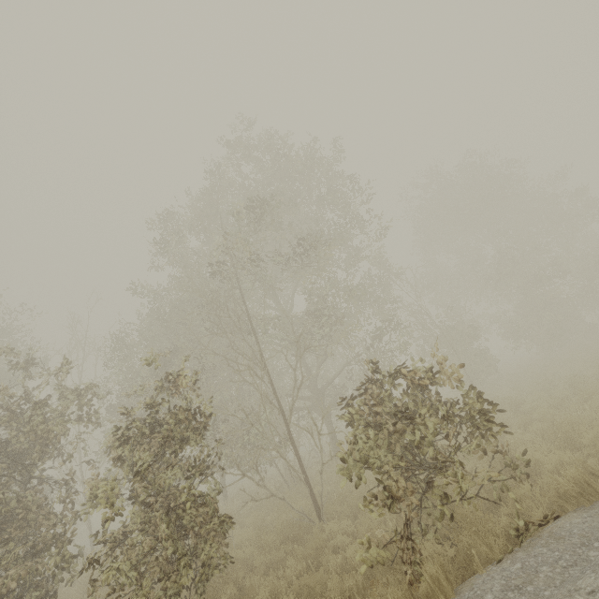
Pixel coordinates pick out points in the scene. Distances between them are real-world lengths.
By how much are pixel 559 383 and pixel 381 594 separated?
13.4 meters

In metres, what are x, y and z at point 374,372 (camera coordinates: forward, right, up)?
(6.10, 1.53, -1.48)

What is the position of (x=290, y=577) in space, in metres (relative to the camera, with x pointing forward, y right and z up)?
(6.02, -0.18, -5.60)

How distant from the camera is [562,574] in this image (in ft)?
10.6

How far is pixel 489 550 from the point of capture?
4.08 metres

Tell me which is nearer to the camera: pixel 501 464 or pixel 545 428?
pixel 501 464

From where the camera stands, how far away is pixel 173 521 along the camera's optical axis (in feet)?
15.8

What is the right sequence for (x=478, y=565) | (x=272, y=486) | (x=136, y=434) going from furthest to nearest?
(x=272, y=486), (x=136, y=434), (x=478, y=565)

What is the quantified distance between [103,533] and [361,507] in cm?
535

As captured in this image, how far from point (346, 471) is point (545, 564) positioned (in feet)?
8.25

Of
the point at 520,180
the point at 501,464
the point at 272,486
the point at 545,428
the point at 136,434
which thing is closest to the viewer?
the point at 136,434

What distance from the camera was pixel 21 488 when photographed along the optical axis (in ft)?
24.8

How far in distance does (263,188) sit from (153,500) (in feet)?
48.2

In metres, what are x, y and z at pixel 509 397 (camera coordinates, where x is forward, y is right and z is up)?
(12.10, 8.49, -3.95)

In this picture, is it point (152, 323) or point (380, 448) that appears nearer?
point (380, 448)

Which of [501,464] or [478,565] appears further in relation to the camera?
[501,464]

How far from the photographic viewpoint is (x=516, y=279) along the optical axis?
872 inches

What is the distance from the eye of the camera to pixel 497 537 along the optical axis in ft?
13.8

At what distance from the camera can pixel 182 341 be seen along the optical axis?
14.7 meters

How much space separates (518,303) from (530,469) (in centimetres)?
2429

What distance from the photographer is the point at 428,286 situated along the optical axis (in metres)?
27.5

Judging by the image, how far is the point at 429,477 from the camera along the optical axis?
17.1ft

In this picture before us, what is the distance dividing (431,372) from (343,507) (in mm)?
5834
